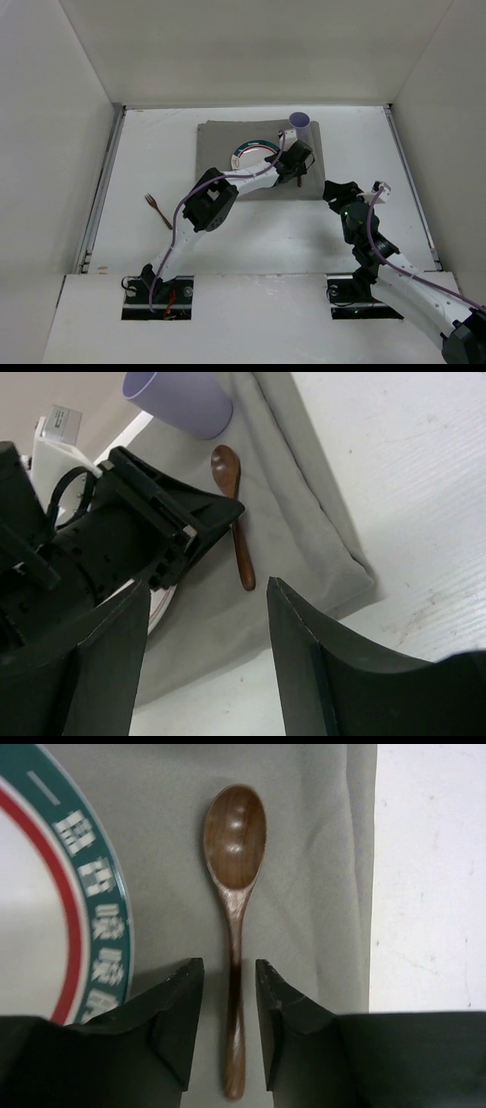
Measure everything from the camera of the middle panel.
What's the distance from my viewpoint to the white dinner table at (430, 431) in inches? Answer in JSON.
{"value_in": 10.5}
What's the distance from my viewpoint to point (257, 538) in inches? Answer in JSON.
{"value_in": 12.7}
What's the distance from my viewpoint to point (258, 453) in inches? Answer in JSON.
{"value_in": 13.7}
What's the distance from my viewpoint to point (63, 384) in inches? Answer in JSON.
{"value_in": 21.2}
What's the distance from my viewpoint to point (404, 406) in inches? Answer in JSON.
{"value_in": 11.3}
